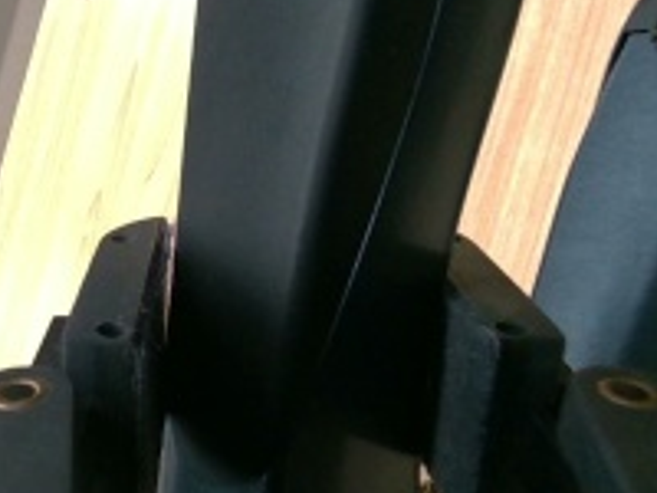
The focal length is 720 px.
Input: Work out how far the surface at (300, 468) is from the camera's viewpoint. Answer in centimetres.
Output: Its depth is about 7.0 centimetres.
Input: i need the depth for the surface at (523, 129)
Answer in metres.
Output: 0.191 metres from the camera.
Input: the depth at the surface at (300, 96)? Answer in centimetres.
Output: I'd say 6.3 centimetres.
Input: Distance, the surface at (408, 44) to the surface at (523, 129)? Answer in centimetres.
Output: Around 13.6 centimetres.
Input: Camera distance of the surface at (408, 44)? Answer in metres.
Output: It's about 0.062 metres away.
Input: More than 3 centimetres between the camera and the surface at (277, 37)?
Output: Yes
